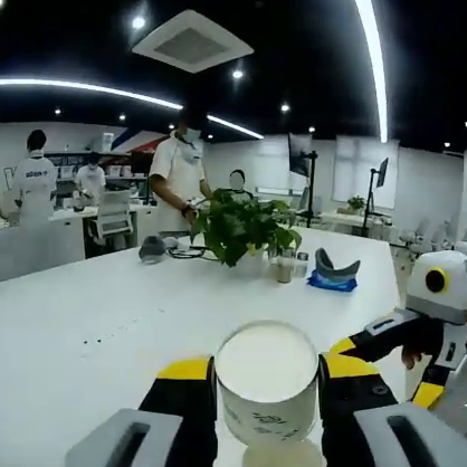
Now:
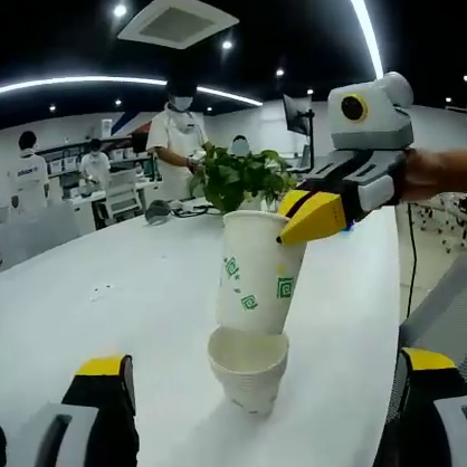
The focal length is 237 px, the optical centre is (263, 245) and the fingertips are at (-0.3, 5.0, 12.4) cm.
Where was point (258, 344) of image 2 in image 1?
[284, 453]
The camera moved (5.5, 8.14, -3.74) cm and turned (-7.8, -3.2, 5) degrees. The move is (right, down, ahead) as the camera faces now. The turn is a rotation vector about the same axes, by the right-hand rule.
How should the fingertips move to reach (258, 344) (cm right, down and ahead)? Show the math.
In image 1: (284, 453)
Lens distortion: too large to triangulate
Depth by eye ≈ 20.8 cm
Right of the camera ≈ -0.5 cm
Down from the camera ≈ 9.3 cm
From the fingertips = (right, down, depth) - fingertips = (-0.5, 9.3, 20.8) - (-0.3, 5.0, 12.4) = (-0.2, 4.3, 8.4) cm
Between the fingers? no
